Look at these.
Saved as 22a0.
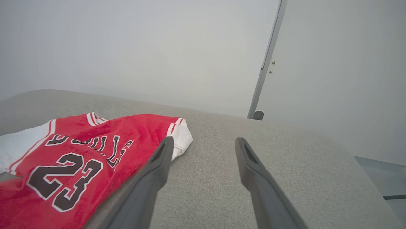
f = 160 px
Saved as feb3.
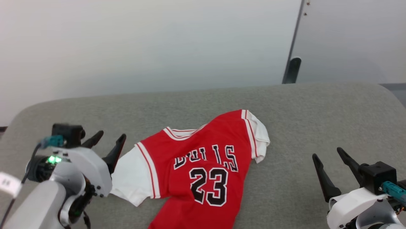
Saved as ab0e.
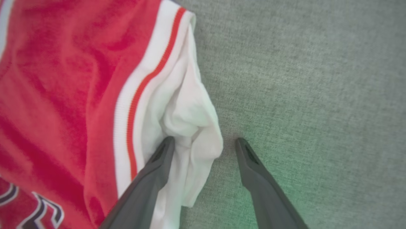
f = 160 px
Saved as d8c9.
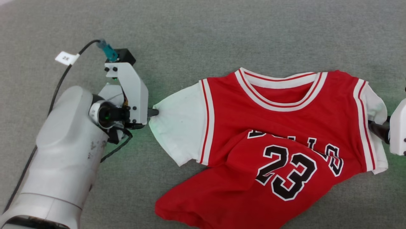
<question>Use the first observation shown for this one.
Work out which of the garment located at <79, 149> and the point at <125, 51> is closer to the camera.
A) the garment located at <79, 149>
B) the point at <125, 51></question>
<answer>A)</answer>
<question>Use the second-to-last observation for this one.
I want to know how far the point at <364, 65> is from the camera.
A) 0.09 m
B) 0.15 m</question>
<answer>A)</answer>
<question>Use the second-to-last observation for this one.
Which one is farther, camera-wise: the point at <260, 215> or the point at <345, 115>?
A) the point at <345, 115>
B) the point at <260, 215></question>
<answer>A)</answer>
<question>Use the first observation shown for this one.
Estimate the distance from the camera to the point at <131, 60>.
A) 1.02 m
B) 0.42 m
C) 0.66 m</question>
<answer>C)</answer>
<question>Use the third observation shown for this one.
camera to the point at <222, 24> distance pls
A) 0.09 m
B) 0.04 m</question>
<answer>A)</answer>
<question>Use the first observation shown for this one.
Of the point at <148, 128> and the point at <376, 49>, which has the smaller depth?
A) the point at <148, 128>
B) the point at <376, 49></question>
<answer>A)</answer>
